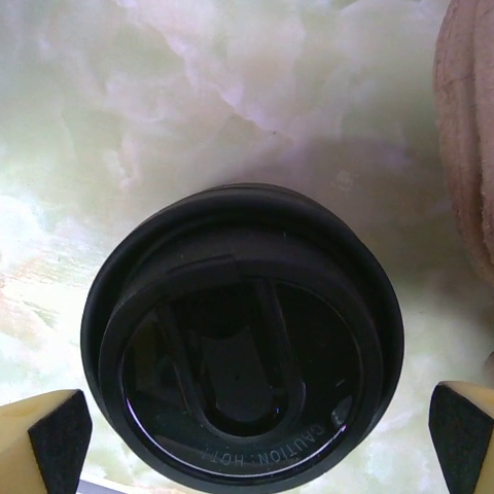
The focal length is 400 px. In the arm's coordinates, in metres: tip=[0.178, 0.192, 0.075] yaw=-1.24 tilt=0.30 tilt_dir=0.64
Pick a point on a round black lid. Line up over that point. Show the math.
Round black lid: pixel (241, 333)
Where the gripper would land: (261, 392)
Error right in the picture ≈ -0.004 m
Error up in the picture ≈ 0.016 m
Picture right, in the arm's axes = (cos(yaw), sin(yaw)) = (cos(-1.24), sin(-1.24)) = (0.325, -0.946)
Picture up, in the arm's axes = (-sin(yaw), cos(yaw)) = (0.946, 0.325)
Move = error right × picture right + error up × picture up = -0.004 × (0.325, -0.946) + 0.016 × (0.946, 0.325) = (0.014, 0.009) m
Goal = tip + move = (0.178, 0.192) + (0.014, 0.009) = (0.192, 0.201) m
Length of the move = √(0.014² + 0.009²) = 0.017 m
Lined up before moving (within 0.02 m)? 0.017 < 0.02, so yes
